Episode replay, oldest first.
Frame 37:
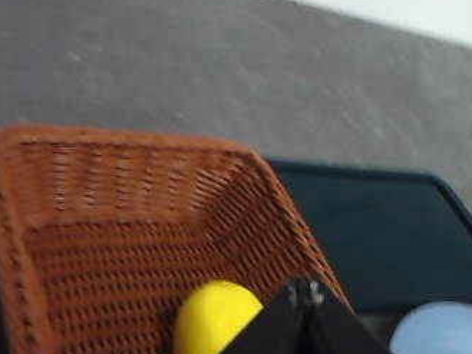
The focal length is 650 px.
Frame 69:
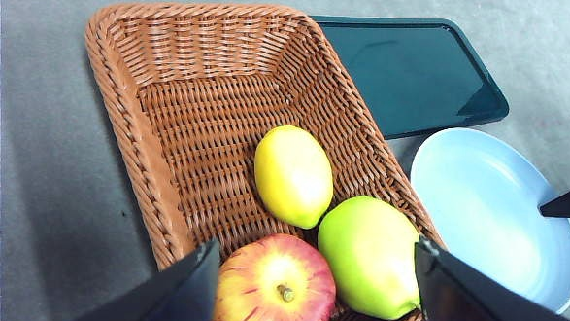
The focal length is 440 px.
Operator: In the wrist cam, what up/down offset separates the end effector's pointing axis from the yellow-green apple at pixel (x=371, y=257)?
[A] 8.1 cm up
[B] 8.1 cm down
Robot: [B]
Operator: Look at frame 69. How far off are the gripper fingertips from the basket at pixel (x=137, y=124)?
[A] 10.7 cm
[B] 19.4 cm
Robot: [B]
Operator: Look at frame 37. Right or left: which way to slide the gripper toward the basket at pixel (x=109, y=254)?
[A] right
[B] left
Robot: [B]
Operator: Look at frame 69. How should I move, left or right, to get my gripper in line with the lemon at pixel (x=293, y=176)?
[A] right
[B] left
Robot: [B]
